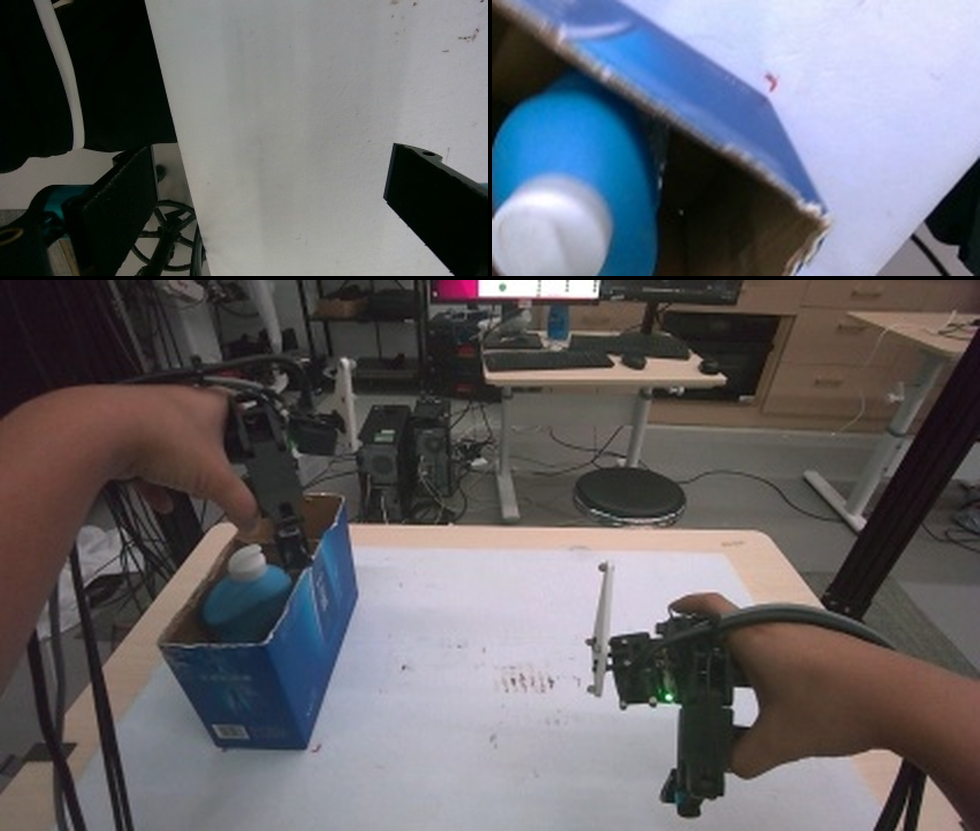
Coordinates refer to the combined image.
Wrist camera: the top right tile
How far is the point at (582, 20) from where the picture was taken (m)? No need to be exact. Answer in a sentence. In camera coordinates, the point at (582, 20) has a depth of 0.19 m.
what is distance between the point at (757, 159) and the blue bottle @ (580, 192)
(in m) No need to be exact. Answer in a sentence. A string stretched from the point at (757, 159) to the blue bottle @ (580, 192) would measure 0.06 m.
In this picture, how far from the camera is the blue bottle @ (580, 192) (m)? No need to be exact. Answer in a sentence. The camera sees the blue bottle @ (580, 192) at a depth of 0.14 m.
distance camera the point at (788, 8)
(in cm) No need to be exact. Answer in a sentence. The point at (788, 8) is at a depth of 31 cm.
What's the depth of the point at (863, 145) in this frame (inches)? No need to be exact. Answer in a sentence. The point at (863, 145) is at a depth of 14 in.
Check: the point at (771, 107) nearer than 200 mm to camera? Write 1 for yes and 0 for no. 0
